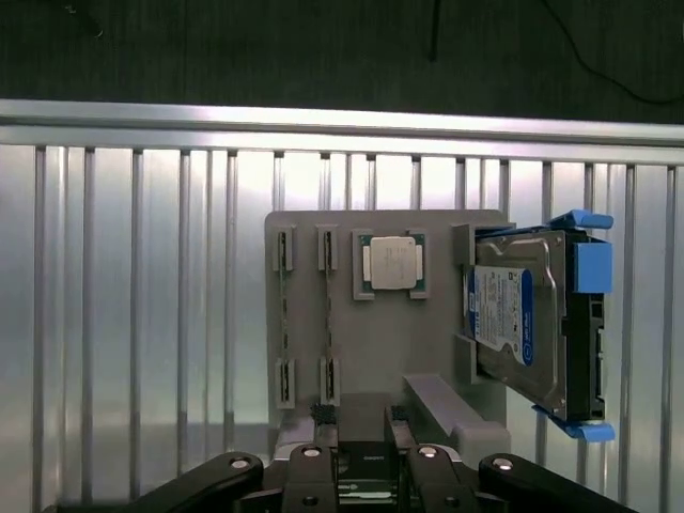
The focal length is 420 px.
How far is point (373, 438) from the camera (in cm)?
35.8
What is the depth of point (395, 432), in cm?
12.7
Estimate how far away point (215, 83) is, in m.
1.199
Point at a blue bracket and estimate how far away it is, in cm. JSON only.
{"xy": [600, 432], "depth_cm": 20.9}
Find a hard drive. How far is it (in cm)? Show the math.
Position in the image: (535, 283)
Edge pixels: (533, 400), (540, 230)
Size in the image = sqrt((540 - 533)^2 + (400 - 230)^2) = 170 px
True size ≈ 10.1 cm
Distance = focal length * true size / size in the image = 420 * 10.1 / 170 = 25.0 cm
